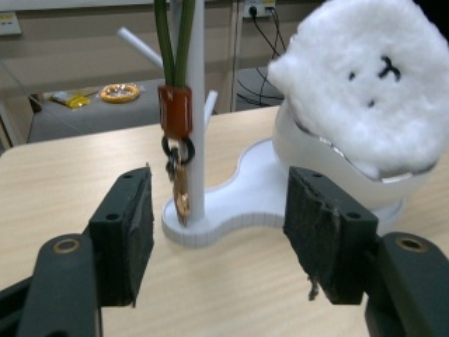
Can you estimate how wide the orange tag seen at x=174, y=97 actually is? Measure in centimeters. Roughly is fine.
I'd say 2 cm.

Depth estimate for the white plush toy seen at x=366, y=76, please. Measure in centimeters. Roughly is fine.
Approximately 24 cm.

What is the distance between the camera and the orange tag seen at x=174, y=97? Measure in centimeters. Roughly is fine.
About 19 cm from the camera.

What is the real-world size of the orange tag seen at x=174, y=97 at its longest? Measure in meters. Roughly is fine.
Approximately 0.03 m.

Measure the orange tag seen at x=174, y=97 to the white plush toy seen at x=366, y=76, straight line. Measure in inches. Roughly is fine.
Looks like 6 in.

